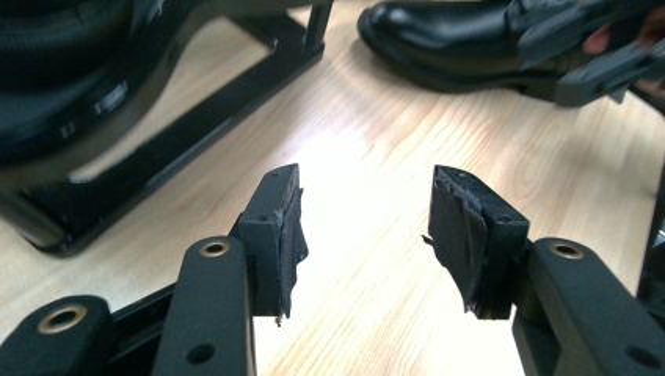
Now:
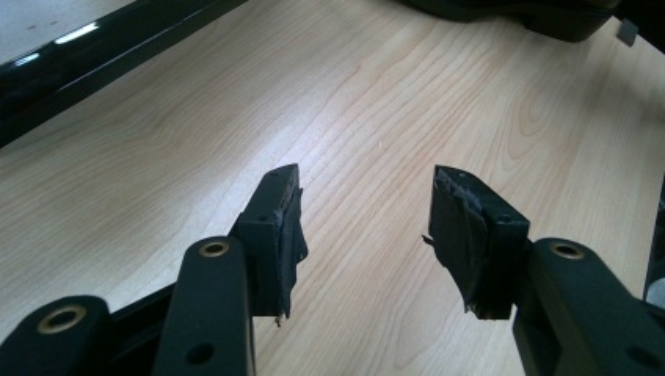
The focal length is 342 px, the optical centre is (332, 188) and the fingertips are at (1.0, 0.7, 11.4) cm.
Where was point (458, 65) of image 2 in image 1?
[458, 136]
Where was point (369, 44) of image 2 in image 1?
[381, 123]
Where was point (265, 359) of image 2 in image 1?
out of view
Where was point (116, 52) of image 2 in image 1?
[182, 149]
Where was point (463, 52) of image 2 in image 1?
[463, 123]
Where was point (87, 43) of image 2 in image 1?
[161, 144]
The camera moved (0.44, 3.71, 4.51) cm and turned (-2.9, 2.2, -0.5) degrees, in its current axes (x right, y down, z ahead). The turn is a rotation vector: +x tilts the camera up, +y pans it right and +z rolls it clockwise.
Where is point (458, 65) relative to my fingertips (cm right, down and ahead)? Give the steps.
Same point in image 1: (458, 136)
Lens distortion: small
Corrected for the turn = (458, 136) rotated by (2.9, -2.2, 0.5) degrees = (445, 120)
Shift in y = 120 - 65 = 55 px
Pixels from centre = 120 - 188 = -68 px
Depth = (focal length · move down - pixels from centre · move ahead) / shift = (342 · 3.71 - (-68) · 4.51) / 55 = (1268.82 - (-306.68)) / 55 = 1575.5 / 55 = 28.6 cm
Right of the camera = (x - centre x) · depth / focal length = (458 - 332) · 28.6 / 342 = 10.5 cm
Down from the camera = (y - centre y) · depth / focal length = (65 - 188) · 28.6 / 342 = -10.3 cm
From the fingertips = (right, down, depth) - fingertips = (10.5, -10.3, 28.6) - (1.0, 0.7, 11.4) = (9.5, -11.0, 17.2) cm
Would the fingertips close on that exact spot? no
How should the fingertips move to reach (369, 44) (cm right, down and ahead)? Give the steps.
Same point in image 1: (381, 123)
Lens distortion: small
Corrected for the turn = (381, 123) rotated by (2.9, -2.2, 0.5) degrees = (369, 106)
Shift in y = 106 - 44 = 62 px
Pixels from centre = 106 - 188 = -82 px
Depth = (focal length · move down - pixels from centre · move ahead) / shift = (342 · 3.71 - (-82) · 4.51) / 62 = (1268.82 - (-369.82)) / 62 = 1638.64 / 62 = 26.4 cm
Right of the camera = (x - centre x) · depth / focal length = (369 - 332) · 26.4 / 342 = 2.9 cm
Down from the camera = (y - centre y) · depth / focal length = (44 - 188) · 26.4 / 342 = -11.1 cm
From the fingertips = (right, down, depth) - fingertips = (2.9, -11.1, 26.4) - (1.0, 0.7, 11.4) = (1.9, -11.8, 15.0) cm
Would the fingertips close on that exact spot? no
